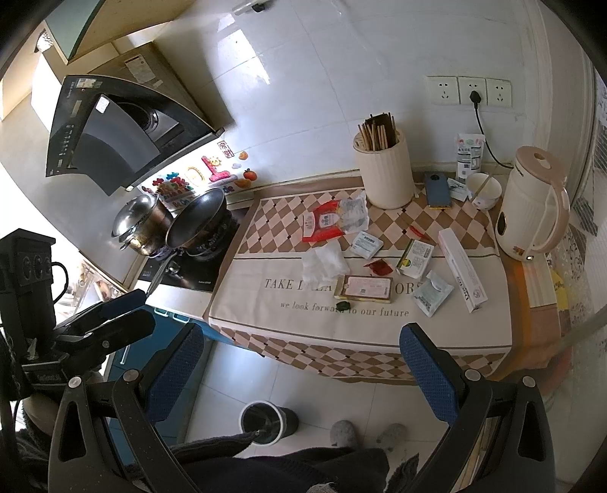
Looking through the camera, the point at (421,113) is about 51.9 centimetres away.
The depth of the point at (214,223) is 78.5 centimetres.
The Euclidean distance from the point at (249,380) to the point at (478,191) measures 145.1 centimetres.
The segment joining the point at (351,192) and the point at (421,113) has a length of 35.7 centimetres.
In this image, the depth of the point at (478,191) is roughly 48.8 centimetres.
